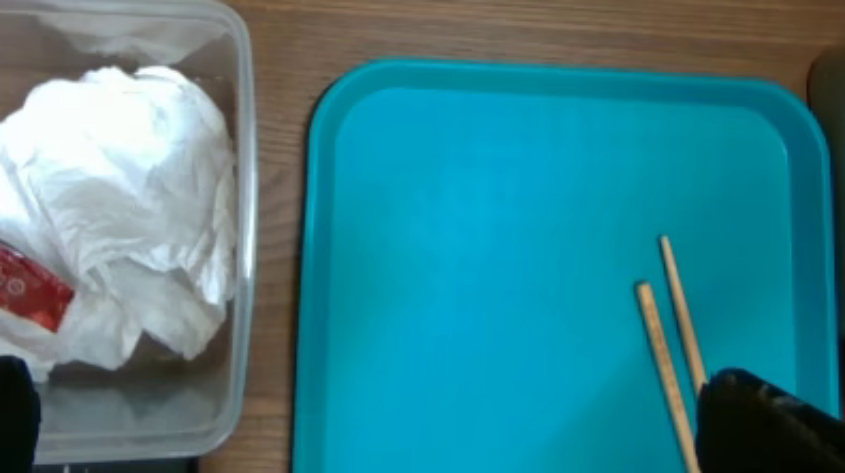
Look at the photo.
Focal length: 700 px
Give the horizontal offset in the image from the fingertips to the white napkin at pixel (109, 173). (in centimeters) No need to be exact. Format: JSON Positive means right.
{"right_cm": -13}
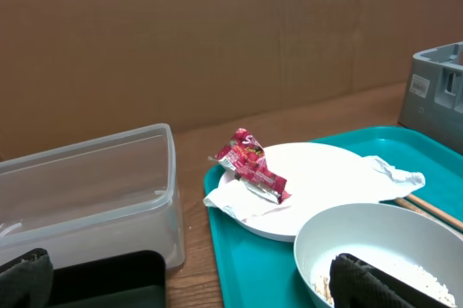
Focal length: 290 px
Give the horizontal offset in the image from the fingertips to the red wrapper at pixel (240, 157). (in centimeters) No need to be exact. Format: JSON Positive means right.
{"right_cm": 6}
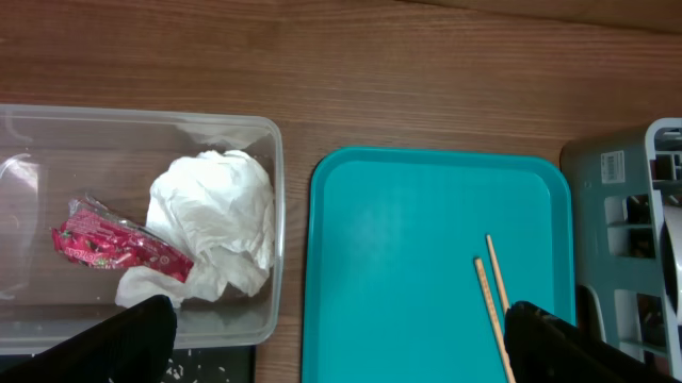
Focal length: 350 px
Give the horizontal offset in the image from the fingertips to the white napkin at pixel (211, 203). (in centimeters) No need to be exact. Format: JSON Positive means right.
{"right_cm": -13}
